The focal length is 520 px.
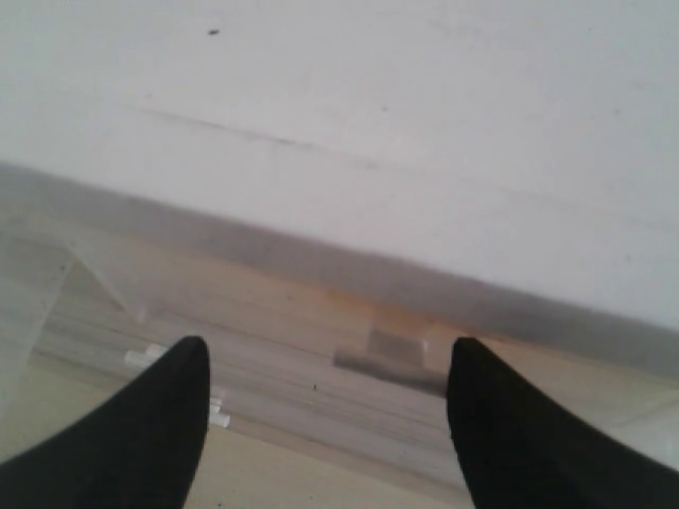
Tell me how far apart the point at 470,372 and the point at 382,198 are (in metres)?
0.043

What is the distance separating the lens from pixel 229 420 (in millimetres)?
287

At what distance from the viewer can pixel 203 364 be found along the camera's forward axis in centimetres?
10.9

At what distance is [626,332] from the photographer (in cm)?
7.9

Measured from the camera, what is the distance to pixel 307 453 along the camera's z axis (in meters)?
0.290

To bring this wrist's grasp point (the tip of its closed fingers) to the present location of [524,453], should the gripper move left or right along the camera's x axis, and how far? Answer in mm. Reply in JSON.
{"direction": "right", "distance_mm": 30}

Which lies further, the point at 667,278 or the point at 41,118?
the point at 41,118

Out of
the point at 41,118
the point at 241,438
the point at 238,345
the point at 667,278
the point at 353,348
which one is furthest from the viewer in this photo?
the point at 241,438

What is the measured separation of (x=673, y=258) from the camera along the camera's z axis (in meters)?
0.081

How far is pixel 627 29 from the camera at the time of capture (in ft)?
0.375

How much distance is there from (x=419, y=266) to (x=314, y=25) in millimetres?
67

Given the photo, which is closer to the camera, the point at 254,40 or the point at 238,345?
the point at 254,40

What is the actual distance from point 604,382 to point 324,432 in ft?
0.539

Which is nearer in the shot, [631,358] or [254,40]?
[631,358]

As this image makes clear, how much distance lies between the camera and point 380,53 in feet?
0.371

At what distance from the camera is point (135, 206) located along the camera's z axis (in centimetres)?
9.3

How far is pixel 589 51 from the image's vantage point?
0.111 m

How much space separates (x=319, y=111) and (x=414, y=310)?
0.138 feet

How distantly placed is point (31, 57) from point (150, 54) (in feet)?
0.083

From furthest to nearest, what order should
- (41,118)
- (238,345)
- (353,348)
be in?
(238,345), (353,348), (41,118)

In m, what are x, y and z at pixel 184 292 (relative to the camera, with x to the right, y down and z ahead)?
(-0.046, 0.018, 0.158)

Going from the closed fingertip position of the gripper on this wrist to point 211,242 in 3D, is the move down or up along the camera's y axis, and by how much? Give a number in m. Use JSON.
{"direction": "up", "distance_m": 0.030}

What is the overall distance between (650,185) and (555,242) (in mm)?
23

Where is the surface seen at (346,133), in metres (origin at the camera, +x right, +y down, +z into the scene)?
(0.002, -0.019, 0.098)

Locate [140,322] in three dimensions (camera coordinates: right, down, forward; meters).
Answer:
(-0.067, 0.031, 0.178)

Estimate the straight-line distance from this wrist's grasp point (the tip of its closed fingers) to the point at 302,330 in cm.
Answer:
3.4

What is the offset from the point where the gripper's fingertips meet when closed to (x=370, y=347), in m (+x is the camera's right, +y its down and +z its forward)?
(0.009, -0.003, 0.011)
